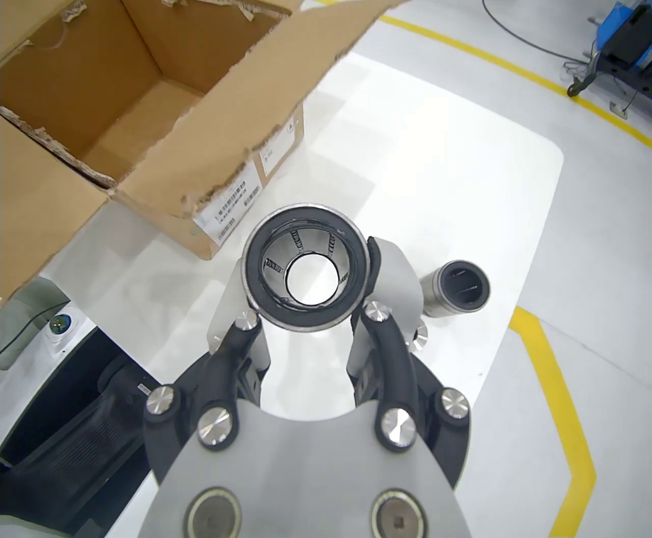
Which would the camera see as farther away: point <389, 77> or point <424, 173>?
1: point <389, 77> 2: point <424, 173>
1
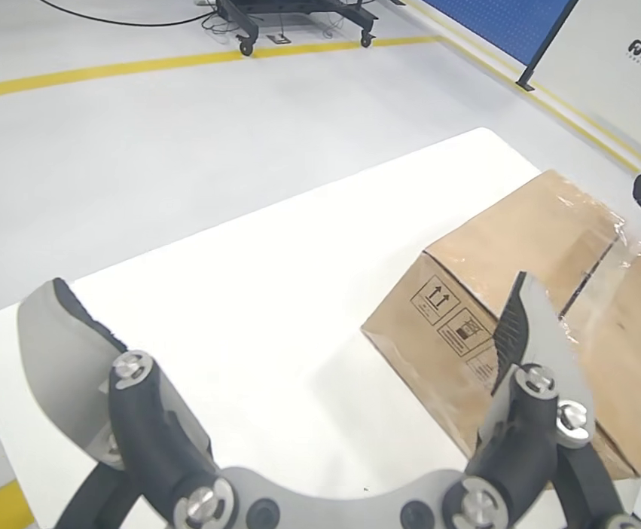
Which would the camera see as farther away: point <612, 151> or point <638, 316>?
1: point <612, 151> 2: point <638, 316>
1
